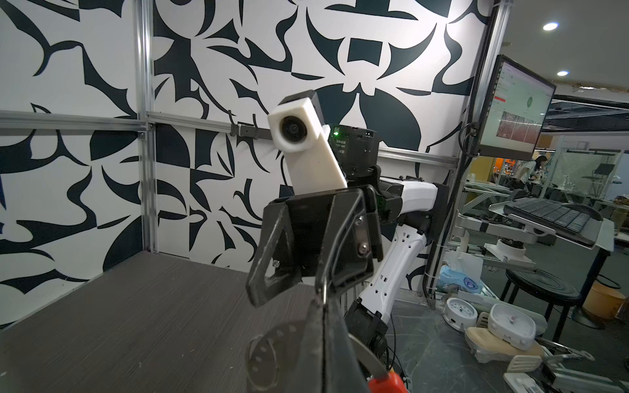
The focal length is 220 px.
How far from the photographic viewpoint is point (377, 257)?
7.42 inches

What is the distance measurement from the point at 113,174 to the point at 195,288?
416mm

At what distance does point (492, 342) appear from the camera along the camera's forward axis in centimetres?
54.6

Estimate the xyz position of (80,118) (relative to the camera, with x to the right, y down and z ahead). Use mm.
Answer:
(-612, -162, 553)

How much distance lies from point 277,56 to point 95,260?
796mm

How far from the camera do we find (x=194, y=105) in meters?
0.729

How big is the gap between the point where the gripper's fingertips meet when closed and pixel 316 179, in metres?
0.118

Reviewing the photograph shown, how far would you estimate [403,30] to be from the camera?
24.81 inches

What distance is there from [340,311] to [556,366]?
0.793 metres

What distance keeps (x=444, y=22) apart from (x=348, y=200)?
2.317ft

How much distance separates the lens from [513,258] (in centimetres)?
104.3

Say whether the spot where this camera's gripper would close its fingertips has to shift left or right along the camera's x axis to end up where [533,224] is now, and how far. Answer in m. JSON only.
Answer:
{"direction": "right", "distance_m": 0.451}

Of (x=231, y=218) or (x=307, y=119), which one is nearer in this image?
(x=307, y=119)

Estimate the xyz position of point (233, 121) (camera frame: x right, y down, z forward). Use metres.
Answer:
(-0.295, -0.207, 0.724)

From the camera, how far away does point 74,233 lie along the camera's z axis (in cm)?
59.5

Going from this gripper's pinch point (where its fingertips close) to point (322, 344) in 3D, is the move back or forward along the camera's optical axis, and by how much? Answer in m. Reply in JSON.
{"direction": "back", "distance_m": 0.024}

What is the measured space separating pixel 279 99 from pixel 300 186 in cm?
57.3

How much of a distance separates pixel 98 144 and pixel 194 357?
60.0 centimetres

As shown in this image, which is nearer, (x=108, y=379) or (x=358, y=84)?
(x=108, y=379)

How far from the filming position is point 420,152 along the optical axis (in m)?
0.668

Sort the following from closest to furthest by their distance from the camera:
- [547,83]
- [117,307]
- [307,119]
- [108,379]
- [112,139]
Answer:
[307,119], [108,379], [117,307], [547,83], [112,139]

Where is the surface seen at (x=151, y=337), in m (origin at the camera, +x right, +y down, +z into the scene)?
(-0.384, 0.313, 0.492)

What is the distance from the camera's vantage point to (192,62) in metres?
0.705

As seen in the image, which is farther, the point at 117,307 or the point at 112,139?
the point at 112,139

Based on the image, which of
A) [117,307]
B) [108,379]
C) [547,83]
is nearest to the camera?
[108,379]

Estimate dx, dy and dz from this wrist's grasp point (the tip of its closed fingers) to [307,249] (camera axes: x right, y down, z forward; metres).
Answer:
(-0.013, 0.001, 0.103)

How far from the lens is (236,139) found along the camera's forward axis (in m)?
0.737
